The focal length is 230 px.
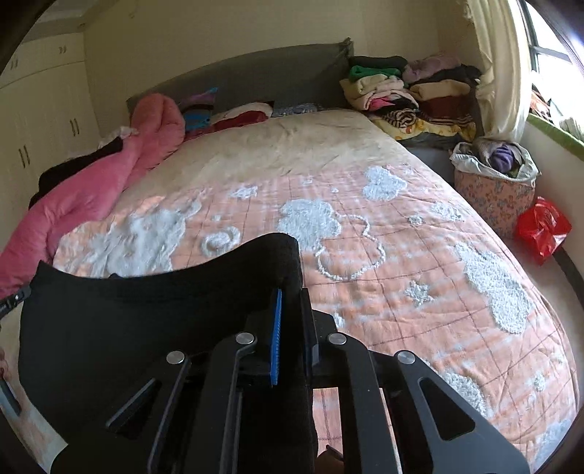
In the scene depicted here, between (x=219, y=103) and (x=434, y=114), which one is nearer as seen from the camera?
(x=434, y=114)

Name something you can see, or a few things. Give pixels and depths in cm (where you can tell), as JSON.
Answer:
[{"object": "peach bedspread", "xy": [402, 262], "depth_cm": 23.5}, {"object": "bag", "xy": [493, 178]}]

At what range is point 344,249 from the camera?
0.269 m

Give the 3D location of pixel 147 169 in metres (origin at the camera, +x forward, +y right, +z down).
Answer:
(0.885, -0.687, -0.339)

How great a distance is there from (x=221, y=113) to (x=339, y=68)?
989mm

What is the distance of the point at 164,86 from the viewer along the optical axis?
143.3cm

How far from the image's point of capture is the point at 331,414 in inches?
4.95

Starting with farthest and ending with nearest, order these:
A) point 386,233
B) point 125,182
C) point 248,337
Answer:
point 125,182 > point 386,233 > point 248,337

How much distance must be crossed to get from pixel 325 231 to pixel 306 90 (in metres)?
1.629

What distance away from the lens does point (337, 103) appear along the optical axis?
1492mm

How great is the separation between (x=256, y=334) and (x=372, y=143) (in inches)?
27.32

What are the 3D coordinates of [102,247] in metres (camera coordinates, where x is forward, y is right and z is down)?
(0.373, -0.423, 0.018)

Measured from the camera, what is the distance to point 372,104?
1101 mm

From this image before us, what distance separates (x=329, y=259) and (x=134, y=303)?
243 millimetres

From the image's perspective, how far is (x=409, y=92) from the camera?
1.010 metres

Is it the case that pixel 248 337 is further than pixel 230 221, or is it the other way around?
pixel 230 221

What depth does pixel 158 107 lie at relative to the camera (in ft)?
4.183

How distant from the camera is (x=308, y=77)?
4.613ft
